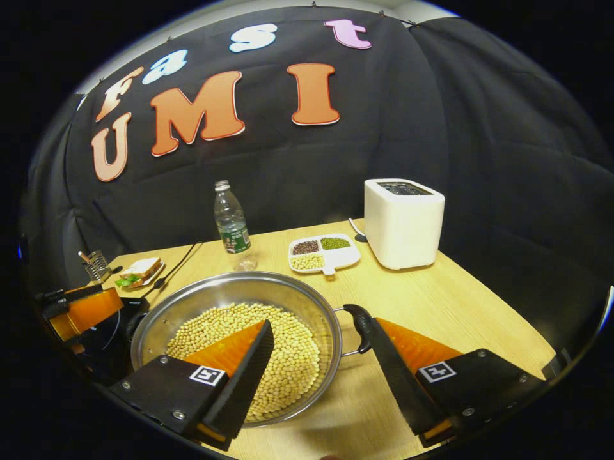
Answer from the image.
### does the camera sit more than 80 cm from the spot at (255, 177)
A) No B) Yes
A)

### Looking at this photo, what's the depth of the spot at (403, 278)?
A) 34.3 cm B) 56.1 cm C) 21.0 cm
A)

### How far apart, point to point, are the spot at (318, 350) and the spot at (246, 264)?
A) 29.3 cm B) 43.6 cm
A)

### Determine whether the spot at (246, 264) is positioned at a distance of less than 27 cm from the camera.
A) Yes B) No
B)

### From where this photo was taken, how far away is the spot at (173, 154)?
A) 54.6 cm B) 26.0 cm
A)

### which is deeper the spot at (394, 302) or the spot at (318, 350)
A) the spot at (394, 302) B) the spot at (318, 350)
A)

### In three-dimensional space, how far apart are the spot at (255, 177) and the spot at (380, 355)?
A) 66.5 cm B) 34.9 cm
A)

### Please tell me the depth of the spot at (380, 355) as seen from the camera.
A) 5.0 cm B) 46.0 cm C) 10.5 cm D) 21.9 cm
C)

